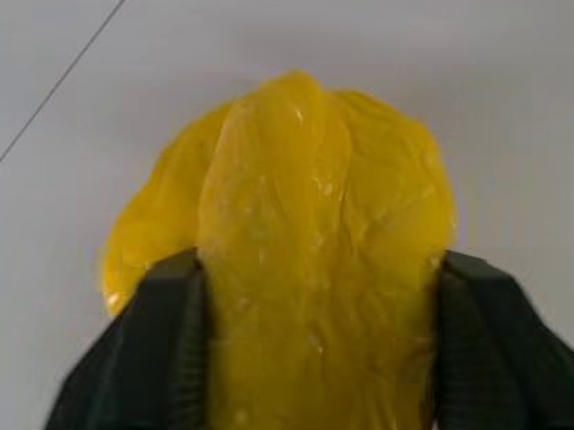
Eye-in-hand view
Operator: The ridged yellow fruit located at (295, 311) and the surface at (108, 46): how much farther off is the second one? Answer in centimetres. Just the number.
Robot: 9.5
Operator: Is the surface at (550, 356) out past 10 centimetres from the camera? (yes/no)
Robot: no
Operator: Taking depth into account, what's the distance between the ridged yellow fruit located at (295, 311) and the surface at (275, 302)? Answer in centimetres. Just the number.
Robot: 0.3
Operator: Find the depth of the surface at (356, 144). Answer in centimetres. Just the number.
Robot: 9.2
